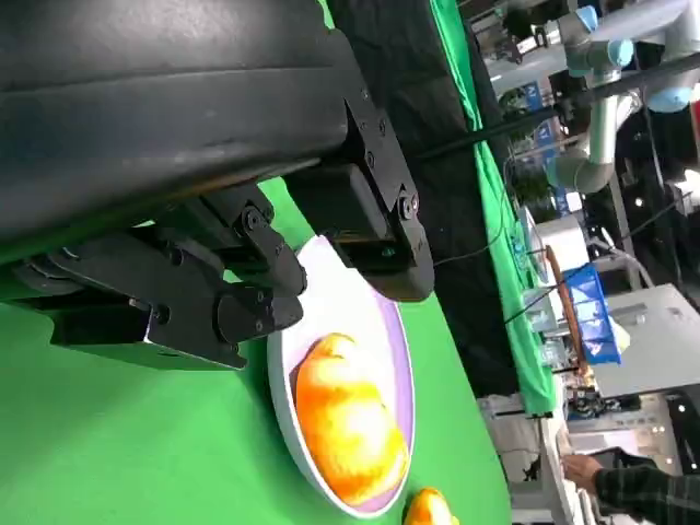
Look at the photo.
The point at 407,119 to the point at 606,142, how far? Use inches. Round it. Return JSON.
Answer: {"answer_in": 34}
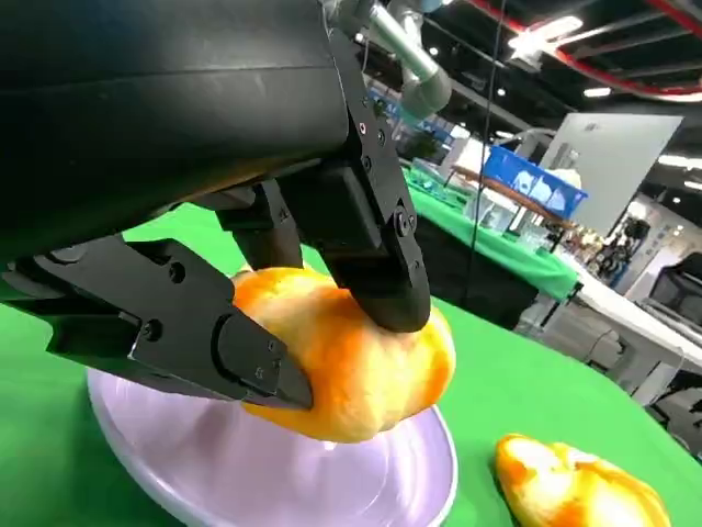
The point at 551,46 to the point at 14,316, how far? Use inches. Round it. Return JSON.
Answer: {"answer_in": 249}
